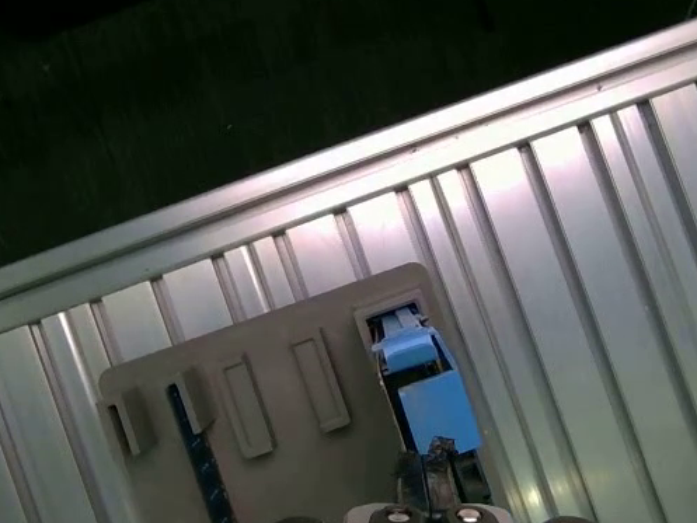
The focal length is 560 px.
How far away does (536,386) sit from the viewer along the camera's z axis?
12.98 inches

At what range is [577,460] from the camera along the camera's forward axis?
328 millimetres

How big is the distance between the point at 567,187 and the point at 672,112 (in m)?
0.080

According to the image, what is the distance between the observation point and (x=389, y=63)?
43.37 inches

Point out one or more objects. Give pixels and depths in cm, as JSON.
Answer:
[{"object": "disk", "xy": [422, 384], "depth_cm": 18.1}]

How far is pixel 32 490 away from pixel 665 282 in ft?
1.317

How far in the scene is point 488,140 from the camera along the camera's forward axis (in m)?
0.332

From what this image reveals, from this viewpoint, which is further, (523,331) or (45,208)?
(45,208)

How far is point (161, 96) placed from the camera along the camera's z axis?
113.4 cm

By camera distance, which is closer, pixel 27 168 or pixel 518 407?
pixel 518 407

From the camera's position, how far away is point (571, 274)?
33.0cm

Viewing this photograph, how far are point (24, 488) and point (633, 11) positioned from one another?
1.243m

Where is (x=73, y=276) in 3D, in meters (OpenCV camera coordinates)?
(-0.167, 0.009, 0.349)

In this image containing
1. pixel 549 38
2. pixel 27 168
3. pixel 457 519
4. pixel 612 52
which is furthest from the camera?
pixel 27 168

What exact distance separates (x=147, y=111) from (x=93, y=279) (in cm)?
88.5

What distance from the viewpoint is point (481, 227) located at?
333 millimetres

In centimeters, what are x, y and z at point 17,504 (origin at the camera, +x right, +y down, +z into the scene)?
(-19.8, 14.5, 34.8)

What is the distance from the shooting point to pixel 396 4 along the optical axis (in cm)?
110.4
